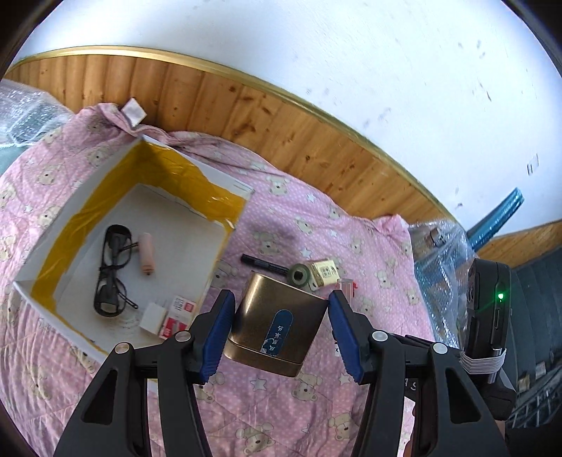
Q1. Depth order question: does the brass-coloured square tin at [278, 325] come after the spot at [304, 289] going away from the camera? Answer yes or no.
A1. No.

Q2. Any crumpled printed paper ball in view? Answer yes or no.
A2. No.

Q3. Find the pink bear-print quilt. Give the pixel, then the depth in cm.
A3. [288, 404], 27.6 centimeters

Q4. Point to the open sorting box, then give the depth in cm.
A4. [225, 183], 33.1 centimeters

